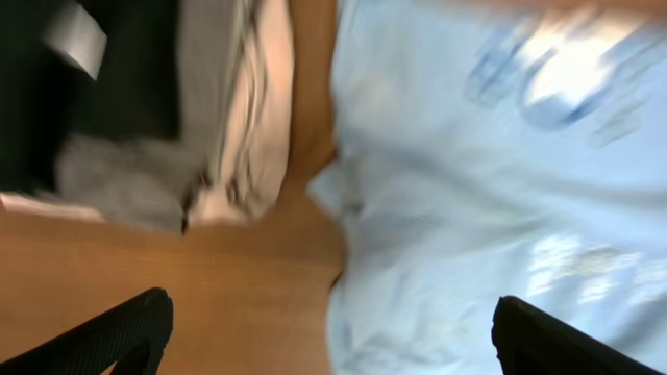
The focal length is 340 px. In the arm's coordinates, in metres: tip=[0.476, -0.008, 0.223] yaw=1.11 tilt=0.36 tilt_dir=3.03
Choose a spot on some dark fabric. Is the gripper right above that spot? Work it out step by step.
Dark fabric: pixel (56, 104)
Where the gripper would land: (364, 197)
Error right in the picture ~ -0.171 m
Error up in the picture ~ 0.068 m
Picture right, in the arm's axes = (cos(yaw), sin(yaw)) = (cos(1.11), sin(1.11)) = (0.445, 0.896)
Picture up, in the arm's axes = (-sin(yaw), cos(yaw)) = (-0.896, 0.445)
Move = error right * picture right + error up * picture up = -0.171 * (0.445, 0.896) + 0.068 * (-0.896, 0.445) = (-0.137, -0.123) m
Target = tip + move = (0.476, -0.008) + (-0.137, -0.123) = (0.339, -0.131) m
Distance to move = sqrt((-0.137)**2 + (-0.123)**2) = 0.184 m
Lined up (within 0.02 m)? 0.184 >= 0.02, so no
